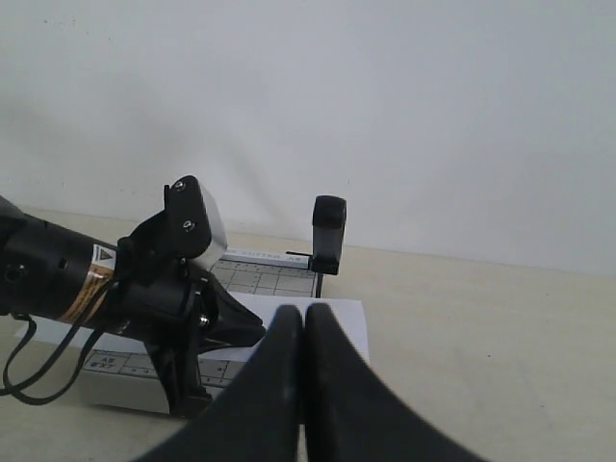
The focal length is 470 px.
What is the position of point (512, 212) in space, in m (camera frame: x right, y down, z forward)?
(0.280, 0.003, 0.649)

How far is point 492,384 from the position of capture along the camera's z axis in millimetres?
449

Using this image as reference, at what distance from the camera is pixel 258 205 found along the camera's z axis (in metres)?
0.692

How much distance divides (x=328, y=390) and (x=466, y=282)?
0.588 metres

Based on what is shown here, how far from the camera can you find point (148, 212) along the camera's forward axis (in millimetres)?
720

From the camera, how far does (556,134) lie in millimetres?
601

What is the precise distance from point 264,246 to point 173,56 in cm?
28.3

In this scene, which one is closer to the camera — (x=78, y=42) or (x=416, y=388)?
(x=416, y=388)

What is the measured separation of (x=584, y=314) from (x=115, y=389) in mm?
525

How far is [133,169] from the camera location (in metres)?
0.694

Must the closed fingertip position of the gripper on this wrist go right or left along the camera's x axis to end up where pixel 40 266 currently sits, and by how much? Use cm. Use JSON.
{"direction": "left", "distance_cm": 14.5}

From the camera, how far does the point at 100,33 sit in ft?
2.037

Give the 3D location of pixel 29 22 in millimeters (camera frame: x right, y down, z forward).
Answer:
(-363, -246, 627)

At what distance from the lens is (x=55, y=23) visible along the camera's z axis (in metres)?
0.623

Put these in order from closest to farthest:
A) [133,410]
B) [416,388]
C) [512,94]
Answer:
[133,410] → [416,388] → [512,94]

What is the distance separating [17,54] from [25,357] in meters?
0.424

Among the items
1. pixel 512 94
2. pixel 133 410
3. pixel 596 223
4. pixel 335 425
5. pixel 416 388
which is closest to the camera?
pixel 335 425

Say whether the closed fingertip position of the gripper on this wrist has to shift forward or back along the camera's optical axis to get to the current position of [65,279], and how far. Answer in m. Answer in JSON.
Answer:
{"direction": "forward", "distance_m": 0.152}

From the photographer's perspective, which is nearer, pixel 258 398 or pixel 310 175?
pixel 258 398

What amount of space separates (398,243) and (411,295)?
0.116m

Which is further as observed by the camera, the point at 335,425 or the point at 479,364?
the point at 479,364

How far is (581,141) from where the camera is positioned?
1.971 feet

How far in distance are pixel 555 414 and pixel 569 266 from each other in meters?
0.308

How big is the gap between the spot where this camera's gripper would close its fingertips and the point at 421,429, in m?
0.055

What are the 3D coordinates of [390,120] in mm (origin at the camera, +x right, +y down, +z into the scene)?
(109, -116, 619)

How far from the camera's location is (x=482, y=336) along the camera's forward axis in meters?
0.518

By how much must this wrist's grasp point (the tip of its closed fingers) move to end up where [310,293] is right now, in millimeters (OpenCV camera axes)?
(5, 57, 388)
